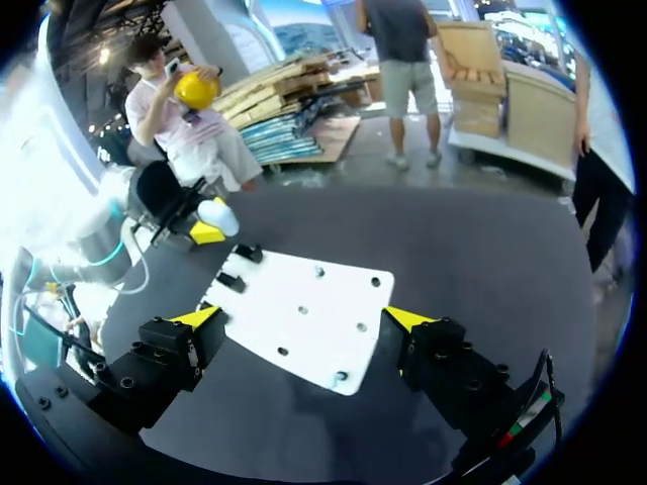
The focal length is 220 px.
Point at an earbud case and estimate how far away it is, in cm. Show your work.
Position in the image: (217, 214)
Endpoints: (213, 226), (227, 204)
Size in pixels = √((227 - 213)² + (226 - 204)²) = 26 px
Real size ≈ 3.0 cm
Depth = focal length × real size / size in pixels = 220 × 3.0 / 26 = 25.4 cm
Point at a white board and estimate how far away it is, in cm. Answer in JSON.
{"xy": [324, 288], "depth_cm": 28.2}
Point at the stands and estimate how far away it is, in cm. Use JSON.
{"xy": [248, 254], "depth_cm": 35.6}
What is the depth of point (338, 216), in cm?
37.0
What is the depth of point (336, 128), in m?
2.166
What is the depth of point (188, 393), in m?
0.232
